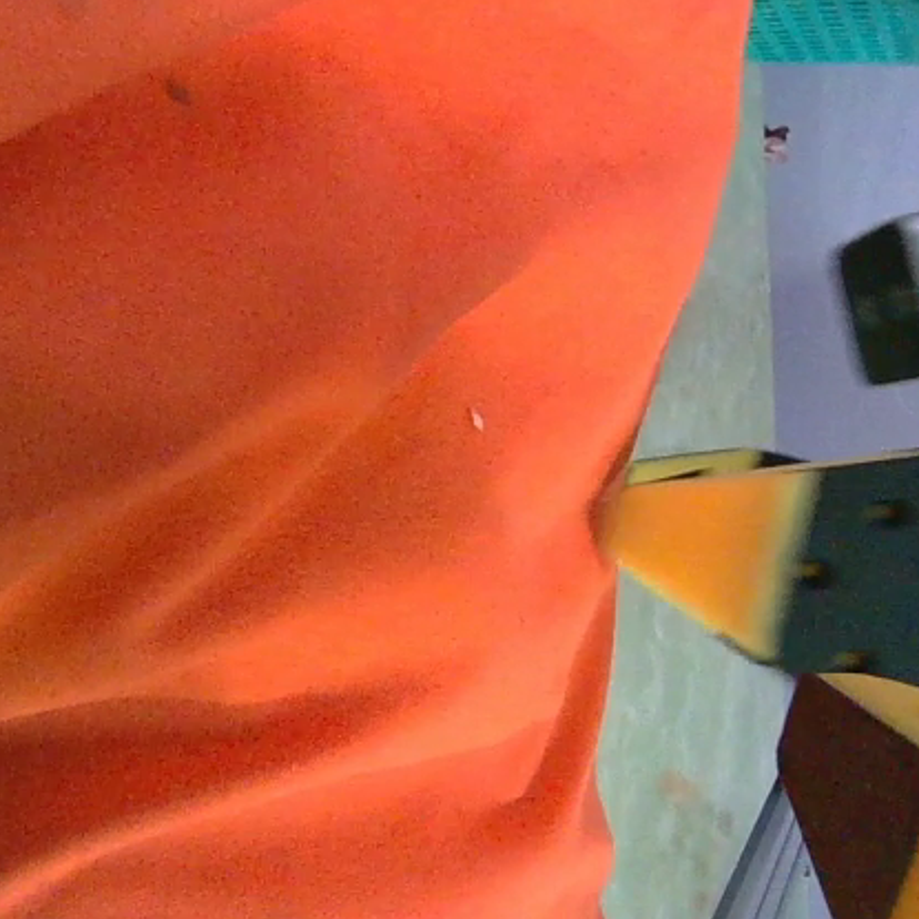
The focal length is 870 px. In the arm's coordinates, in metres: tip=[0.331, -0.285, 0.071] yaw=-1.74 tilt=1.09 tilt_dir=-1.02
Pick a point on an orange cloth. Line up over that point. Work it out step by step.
Orange cloth: at (195, 366)
Spot straight below the gripper: (160, 630)
Gap right in the picture ≈ -0.003 m
Gap up in the picture ≈ 0.034 m
Picture right, in the arm's axes = (cos(yaw), sin(yaw)) = (cos(-1.74), sin(-1.74)) = (-0.168, -0.986)
Picture up, in the arm's axes = (-sin(yaw), cos(yaw)) = (0.986, -0.168)
Move = gap right × picture right + gap up × picture up = -0.003 × (-0.168, -0.986) + 0.034 × (0.986, -0.168) = (0.034, -0.003) m
Goal = tip + move = (0.331, -0.285) + (0.034, -0.003) = (0.365, -0.288) m
Length of the move = √(0.034² + (-0.003)²) = 0.034 m
Lined up before moving (within 0.02 m)? 0.034 ≥ 0.02, so no
